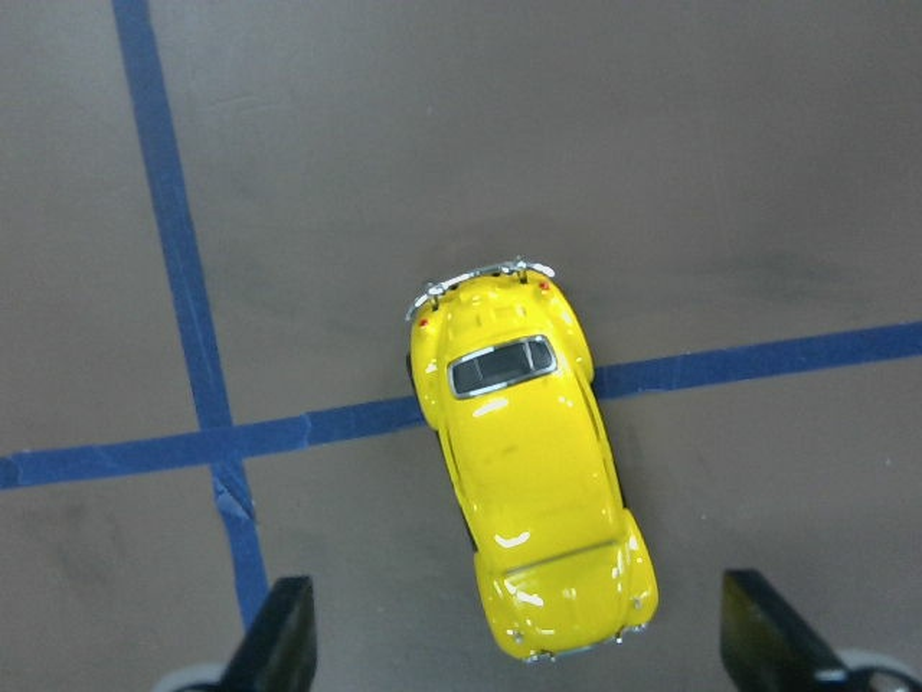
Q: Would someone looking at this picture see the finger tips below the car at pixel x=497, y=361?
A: yes
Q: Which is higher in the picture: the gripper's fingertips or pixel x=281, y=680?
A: the gripper's fingertips
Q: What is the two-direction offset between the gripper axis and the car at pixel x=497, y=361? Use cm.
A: left 0.4, up 5.5
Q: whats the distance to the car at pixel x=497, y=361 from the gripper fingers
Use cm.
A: 5.5
